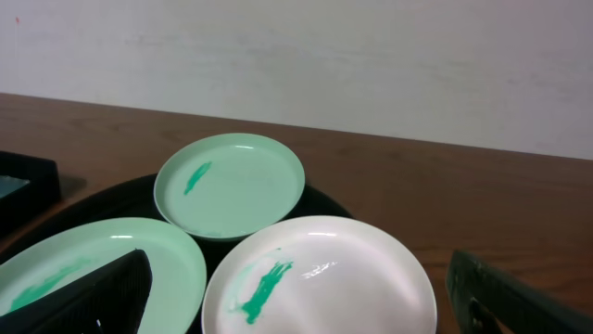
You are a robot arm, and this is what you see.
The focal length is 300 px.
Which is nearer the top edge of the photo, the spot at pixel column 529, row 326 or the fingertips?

the fingertips

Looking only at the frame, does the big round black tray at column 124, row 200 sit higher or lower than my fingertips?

higher

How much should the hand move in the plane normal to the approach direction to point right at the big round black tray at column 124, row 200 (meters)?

left: 0.210 m; down: 0.121 m

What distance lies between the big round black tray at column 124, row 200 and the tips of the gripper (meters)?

roughly 0.343 m

